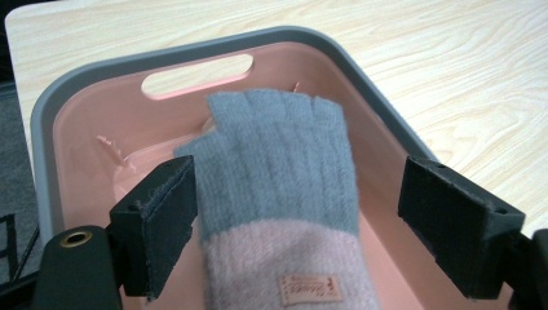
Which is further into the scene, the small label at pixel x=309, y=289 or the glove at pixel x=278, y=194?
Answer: glove
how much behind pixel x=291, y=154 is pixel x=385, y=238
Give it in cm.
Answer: 6
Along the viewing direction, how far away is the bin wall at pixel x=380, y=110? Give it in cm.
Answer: 18
